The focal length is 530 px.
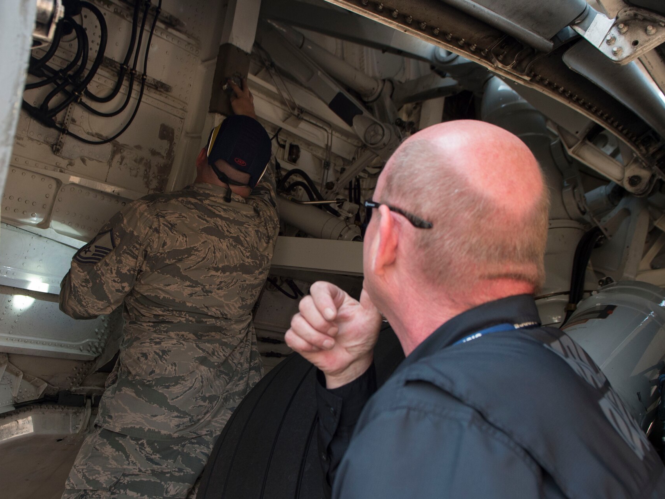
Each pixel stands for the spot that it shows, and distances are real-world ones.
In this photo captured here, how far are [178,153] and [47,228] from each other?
2.52ft

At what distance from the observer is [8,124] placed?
2.10ft

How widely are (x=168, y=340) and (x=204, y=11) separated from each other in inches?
75.1

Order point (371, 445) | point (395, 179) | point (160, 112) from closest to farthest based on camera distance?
1. point (371, 445)
2. point (395, 179)
3. point (160, 112)

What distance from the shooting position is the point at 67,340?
2.63 metres

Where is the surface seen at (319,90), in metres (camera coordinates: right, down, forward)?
(-0.08, -0.93, 3.13)

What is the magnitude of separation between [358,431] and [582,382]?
334mm

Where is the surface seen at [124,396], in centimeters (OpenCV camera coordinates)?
(-82, 58, 212)

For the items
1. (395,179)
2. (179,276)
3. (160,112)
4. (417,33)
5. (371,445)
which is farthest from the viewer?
(160,112)

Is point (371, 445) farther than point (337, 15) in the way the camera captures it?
No

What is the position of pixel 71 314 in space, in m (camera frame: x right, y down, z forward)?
(-1.06, 0.26, 2.18)

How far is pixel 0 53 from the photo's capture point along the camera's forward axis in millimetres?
644

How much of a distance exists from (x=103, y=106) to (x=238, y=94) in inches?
26.4

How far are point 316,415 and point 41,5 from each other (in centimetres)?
135

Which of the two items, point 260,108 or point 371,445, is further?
point 260,108

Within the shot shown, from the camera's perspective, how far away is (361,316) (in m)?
1.11

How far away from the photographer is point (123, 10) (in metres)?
2.72

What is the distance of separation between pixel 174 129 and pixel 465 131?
236 centimetres

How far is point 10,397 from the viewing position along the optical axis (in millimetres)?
2379

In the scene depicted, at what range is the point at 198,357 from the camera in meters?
2.25

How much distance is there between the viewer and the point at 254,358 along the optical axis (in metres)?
2.59

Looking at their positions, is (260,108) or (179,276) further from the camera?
(260,108)

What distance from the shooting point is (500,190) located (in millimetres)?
823
